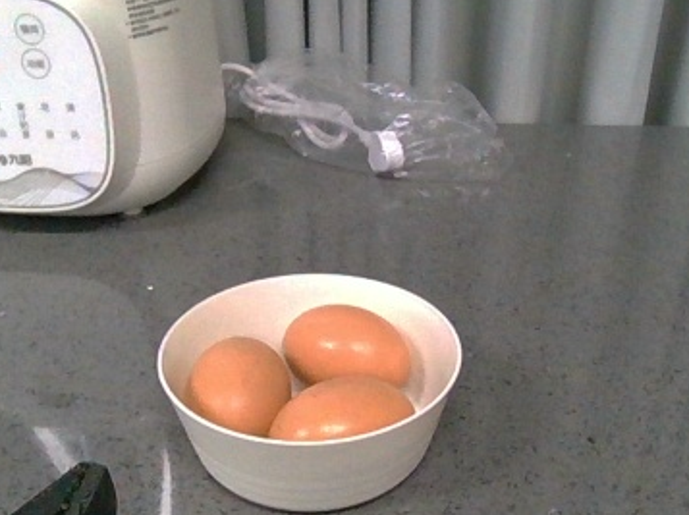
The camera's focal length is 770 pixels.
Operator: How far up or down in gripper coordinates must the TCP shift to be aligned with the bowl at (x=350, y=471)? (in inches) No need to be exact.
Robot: Down 4 in
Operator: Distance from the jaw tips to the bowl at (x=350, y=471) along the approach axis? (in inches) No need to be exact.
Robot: Roughly 5 in
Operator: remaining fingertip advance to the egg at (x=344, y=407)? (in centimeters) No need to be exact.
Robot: Roughly 15 cm
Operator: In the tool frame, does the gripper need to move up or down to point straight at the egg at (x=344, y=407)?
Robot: Down
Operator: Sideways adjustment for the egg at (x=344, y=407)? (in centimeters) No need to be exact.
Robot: Left 1 cm
